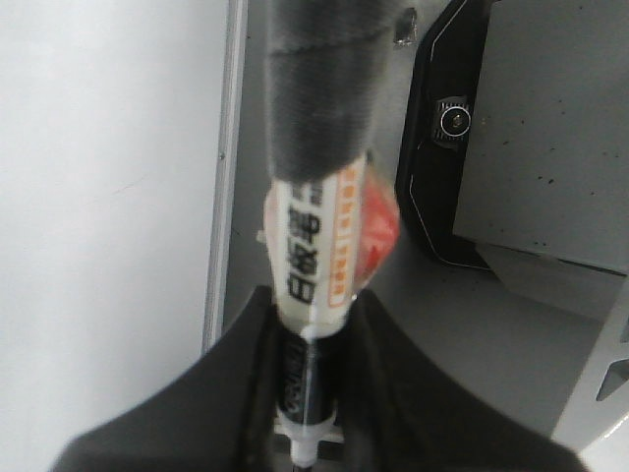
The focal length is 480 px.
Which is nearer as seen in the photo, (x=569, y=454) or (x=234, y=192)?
(x=569, y=454)

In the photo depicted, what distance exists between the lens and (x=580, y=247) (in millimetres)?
518

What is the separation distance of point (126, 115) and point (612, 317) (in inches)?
15.81

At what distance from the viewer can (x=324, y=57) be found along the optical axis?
0.230 ft

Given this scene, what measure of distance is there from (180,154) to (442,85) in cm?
66.3

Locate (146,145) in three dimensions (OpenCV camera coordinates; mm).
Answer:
(-102, -42, 294)

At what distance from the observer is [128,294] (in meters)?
0.30

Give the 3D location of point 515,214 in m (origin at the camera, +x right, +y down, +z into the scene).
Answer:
(0.265, 0.001, 0.641)

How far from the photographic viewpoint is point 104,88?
0.874ft

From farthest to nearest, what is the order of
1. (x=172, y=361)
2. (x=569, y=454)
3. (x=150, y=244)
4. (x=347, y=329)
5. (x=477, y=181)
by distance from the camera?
(x=477, y=181) → (x=172, y=361) → (x=150, y=244) → (x=347, y=329) → (x=569, y=454)

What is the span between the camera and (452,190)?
862 mm

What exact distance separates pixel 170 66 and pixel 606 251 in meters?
0.44

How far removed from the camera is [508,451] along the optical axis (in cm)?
6.0

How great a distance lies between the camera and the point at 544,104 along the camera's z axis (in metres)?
0.61

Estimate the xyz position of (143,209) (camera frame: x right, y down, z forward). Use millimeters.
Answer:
(-107, -3, 301)

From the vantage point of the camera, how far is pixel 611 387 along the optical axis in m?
0.32

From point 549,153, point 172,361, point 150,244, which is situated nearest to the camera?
point 150,244

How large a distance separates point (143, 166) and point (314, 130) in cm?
24.3

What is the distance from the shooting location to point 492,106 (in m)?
0.75

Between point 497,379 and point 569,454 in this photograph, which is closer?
point 569,454

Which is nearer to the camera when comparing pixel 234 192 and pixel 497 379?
pixel 234 192

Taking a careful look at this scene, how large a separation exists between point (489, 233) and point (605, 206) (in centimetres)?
21.4

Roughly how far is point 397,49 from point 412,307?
20.53 inches
